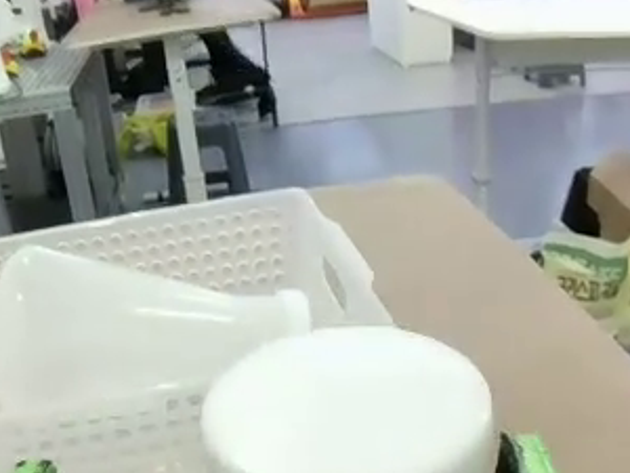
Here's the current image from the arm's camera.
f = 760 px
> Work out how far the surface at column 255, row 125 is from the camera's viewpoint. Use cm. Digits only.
406.9
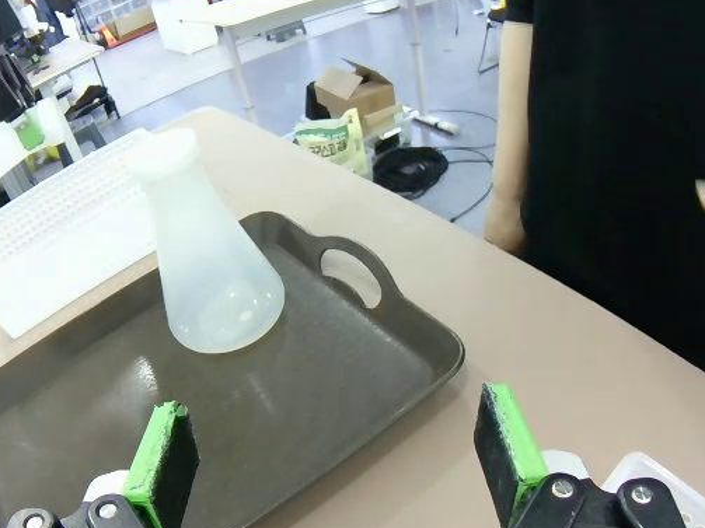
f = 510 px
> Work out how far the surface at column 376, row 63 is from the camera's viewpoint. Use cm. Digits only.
361.6
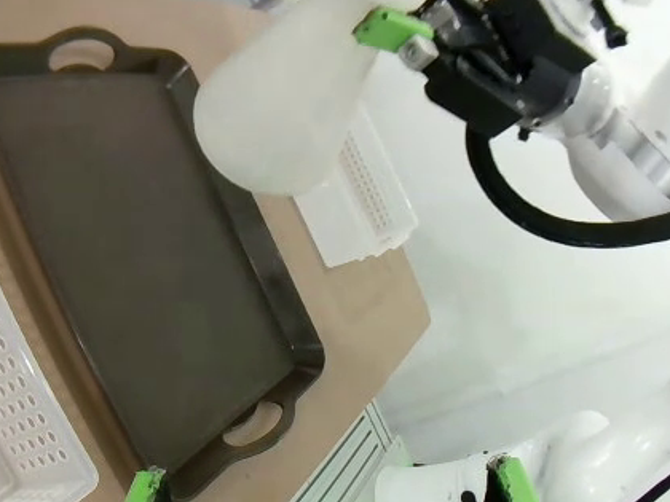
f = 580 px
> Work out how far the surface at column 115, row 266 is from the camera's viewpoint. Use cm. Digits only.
45.3
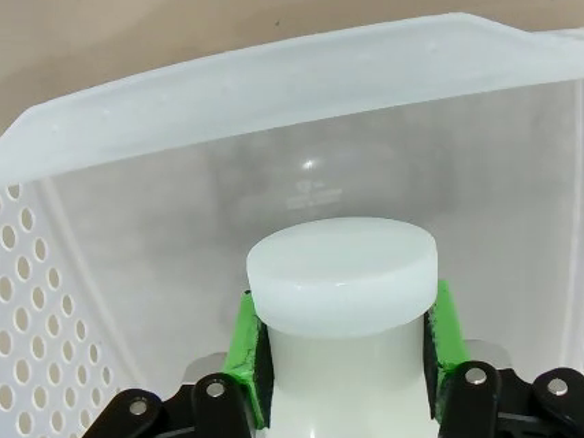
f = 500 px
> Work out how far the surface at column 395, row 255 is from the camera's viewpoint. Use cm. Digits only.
12.6
